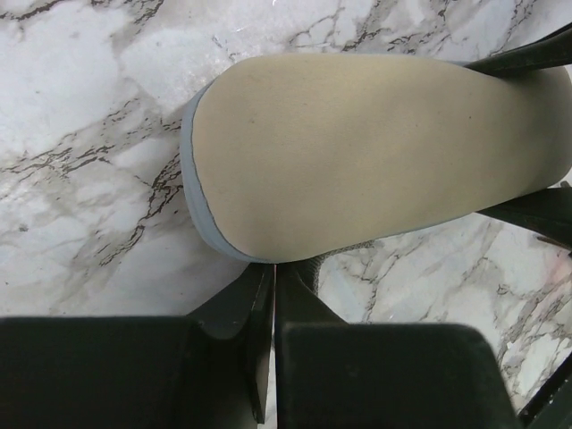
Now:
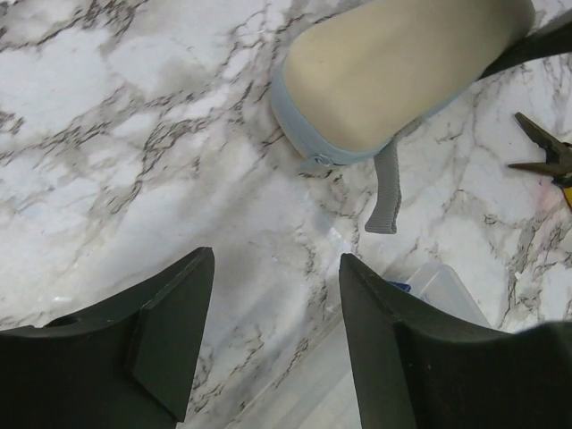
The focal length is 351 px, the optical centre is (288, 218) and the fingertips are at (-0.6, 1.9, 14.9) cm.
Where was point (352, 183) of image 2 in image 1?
[381, 245]
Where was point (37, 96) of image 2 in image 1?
[15, 98]
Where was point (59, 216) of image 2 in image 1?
[31, 265]
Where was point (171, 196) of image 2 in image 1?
[178, 247]
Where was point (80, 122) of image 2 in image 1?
[73, 142]
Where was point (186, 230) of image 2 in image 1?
[189, 288]
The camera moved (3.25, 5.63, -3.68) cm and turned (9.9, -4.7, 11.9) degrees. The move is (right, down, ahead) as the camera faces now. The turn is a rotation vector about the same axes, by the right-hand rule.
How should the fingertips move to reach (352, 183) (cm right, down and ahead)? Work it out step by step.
Match in image 1: (381, 245)
Lens distortion: small
With the camera's turn undone = (381, 245) rotated by (-9.9, 4.7, -11.9) degrees = (425, 284)
Shift in y = 284 - 183 = 101 px
Pixels from centre = 284 - 218 = 66 px
Depth = (focal length * move down - pixels from centre * move ahead) / shift = (351 * 5.63 - 66 * (-3.68)) / 101 = (1976.13 - (-242.88)) / 101 = 2219.01 / 101 = 22.0 cm
Right of the camera = (x - centre x) * depth / focal length = (352 - 288) * 22.0 / 351 = 4.0 cm
Down from the camera = (y - centre y) * depth / focal length = (183 - 218) * 22.0 / 351 = -2.2 cm
Offset = (right, down, depth) - fingertips = (4.0, -2.2, 22.0) - (-0.6, 1.9, 14.9) = (4.6, -4.1, 7.1) cm
Is that point where the fingertips would close? no
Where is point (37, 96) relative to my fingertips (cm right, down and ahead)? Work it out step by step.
Match in image 1: (15, 98)
Lens distortion: small
With the camera's turn undone = (15, 98) rotated by (-9.9, 4.7, -11.9) degrees = (54, 217)
Shift in y = 217 - 96 = 121 px
Pixels from centre = 217 - 218 = -1 px
Depth = (focal length * move down - pixels from centre * move ahead) / shift = (351 * 5.63 - (-1) * (-3.68)) / 121 = (1976.13 - 3.68) / 121 = 1972.45 / 121 = 16.3 cm
Right of the camera ≈ -11.8 cm
Down from the camera ≈ -5.8 cm
Offset = (right, down, depth) - fingertips = (-11.8, -5.8, 16.3) - (-0.6, 1.9, 14.9) = (-11.2, -7.7, 1.4) cm
Is that point where the fingertips would close? no
